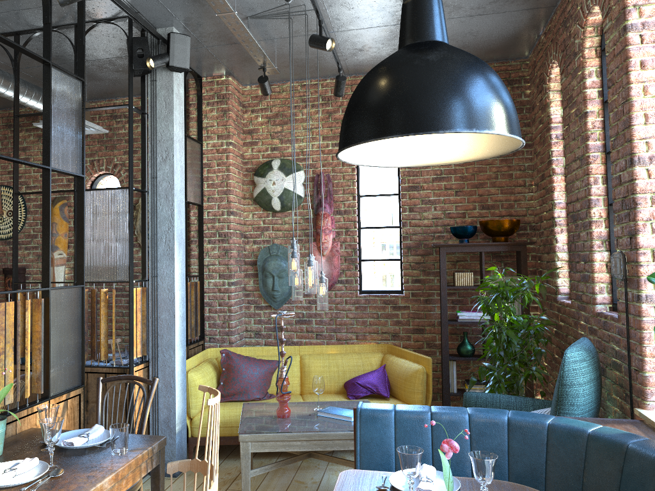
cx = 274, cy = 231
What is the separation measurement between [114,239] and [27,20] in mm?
1718

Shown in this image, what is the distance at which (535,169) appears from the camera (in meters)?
4.89

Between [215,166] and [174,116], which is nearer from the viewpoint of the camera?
[174,116]

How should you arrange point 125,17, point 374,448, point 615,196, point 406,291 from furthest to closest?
point 406,291 > point 125,17 > point 615,196 > point 374,448

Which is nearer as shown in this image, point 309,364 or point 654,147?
point 654,147

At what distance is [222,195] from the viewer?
531 centimetres

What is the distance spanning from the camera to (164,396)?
4112 mm

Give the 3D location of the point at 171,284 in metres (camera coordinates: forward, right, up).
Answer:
(4.14, -0.76, -0.40)

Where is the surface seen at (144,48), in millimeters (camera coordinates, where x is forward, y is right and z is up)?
(4142, -952, 1343)

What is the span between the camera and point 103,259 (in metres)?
4.02

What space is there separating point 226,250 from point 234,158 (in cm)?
88

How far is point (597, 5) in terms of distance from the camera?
3.20 metres

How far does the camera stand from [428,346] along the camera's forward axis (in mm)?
5129

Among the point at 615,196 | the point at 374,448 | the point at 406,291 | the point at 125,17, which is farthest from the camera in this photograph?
the point at 406,291

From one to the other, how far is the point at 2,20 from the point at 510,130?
388cm

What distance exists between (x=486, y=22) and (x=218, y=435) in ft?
11.8

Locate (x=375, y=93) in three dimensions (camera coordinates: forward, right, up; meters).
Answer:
(1.50, 0.27, 0.37)

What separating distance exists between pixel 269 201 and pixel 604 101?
9.62ft

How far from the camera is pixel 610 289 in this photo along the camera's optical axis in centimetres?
335

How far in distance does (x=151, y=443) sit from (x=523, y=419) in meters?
1.70

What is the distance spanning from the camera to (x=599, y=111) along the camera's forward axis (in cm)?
342

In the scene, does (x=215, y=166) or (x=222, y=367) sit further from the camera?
(x=215, y=166)

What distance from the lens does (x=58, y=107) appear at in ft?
10.6
